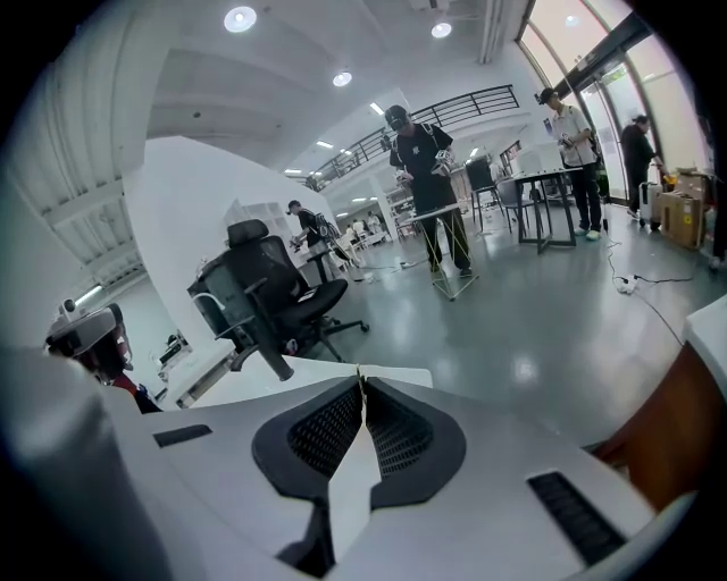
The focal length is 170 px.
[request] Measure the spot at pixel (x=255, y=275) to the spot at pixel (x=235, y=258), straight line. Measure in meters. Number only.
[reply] 0.19
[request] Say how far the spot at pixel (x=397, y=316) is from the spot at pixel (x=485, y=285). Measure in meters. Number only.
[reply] 0.77
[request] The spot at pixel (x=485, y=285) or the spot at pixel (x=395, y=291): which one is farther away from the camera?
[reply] spot at pixel (x=395, y=291)
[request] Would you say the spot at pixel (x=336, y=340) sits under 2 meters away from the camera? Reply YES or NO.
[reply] YES
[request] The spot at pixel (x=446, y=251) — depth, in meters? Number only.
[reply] 2.33
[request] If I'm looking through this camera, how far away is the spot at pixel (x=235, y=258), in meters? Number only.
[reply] 1.06
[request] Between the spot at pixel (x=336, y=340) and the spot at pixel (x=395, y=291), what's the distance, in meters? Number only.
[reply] 0.84
